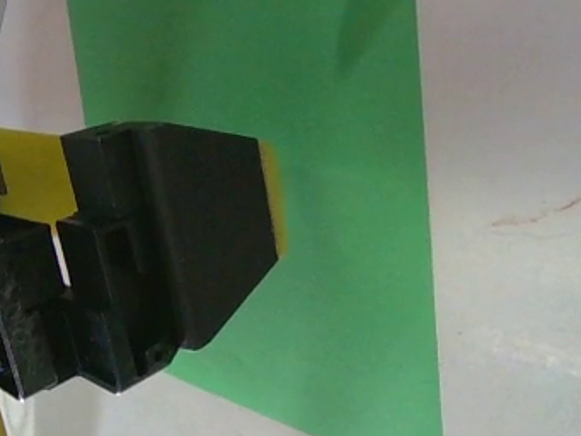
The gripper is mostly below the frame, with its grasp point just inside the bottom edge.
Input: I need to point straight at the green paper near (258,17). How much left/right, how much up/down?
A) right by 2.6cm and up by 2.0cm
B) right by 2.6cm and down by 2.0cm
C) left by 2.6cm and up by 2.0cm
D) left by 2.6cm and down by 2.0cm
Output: C)
